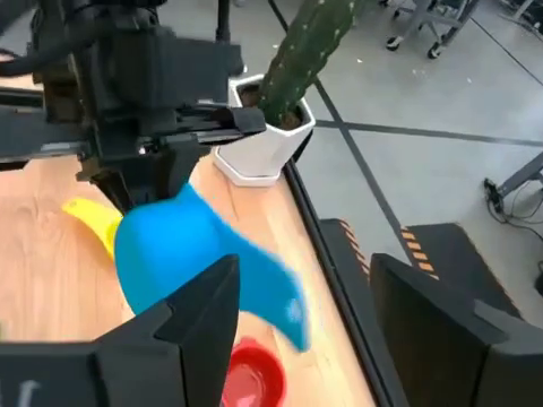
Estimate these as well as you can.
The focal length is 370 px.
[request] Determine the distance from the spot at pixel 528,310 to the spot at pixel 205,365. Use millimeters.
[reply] Somewhere around 2407 mm.
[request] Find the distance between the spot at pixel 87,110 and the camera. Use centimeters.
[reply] Estimated at 20.8 cm.
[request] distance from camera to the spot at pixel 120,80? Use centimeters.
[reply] Estimated at 19.9 cm.
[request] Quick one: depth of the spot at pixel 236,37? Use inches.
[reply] I'd estimate 106.0 in.
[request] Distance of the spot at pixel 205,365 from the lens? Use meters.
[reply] About 0.070 m from the camera.
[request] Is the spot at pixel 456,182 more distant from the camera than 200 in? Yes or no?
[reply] no
